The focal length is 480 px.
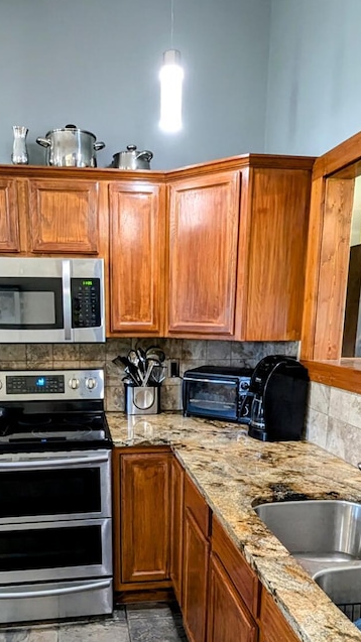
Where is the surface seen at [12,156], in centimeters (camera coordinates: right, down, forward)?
(-88, -83, 261)

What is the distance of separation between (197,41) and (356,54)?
1108 millimetres

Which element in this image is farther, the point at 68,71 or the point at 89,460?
the point at 68,71

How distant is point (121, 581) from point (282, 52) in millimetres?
2923

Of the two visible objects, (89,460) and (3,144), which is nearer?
(89,460)

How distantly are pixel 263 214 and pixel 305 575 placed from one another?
1.75m

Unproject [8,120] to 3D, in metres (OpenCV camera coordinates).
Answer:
(-0.95, -1.07, 2.80)

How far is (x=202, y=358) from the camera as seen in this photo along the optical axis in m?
2.99

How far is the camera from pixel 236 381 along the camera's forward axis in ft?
8.50

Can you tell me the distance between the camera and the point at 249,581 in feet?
4.08

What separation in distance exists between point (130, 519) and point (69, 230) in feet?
4.98

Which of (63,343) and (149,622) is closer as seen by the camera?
(149,622)

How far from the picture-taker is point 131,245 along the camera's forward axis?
2650mm

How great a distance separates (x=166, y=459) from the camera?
2320mm

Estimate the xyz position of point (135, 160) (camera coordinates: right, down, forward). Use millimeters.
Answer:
(-247, -810, 2694)

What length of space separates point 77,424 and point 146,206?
3.99 ft

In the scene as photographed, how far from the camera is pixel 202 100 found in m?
2.99

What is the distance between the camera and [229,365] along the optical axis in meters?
3.00

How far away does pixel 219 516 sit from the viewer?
1.46 metres

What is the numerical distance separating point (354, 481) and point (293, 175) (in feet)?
4.76

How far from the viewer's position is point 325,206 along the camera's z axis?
95.1 inches
